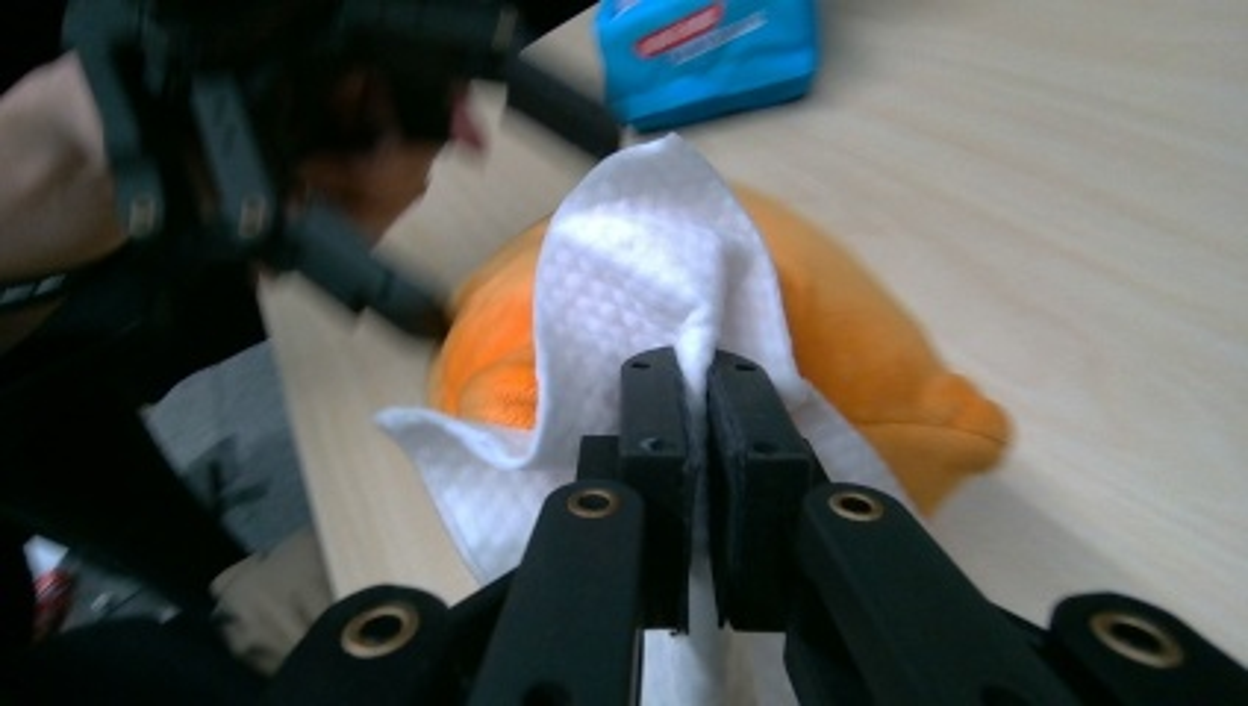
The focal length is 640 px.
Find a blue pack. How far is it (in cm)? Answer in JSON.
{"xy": [704, 57], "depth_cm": 32.8}
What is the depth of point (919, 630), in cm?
5.1
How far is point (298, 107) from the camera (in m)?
0.18
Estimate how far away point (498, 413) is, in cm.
13.2
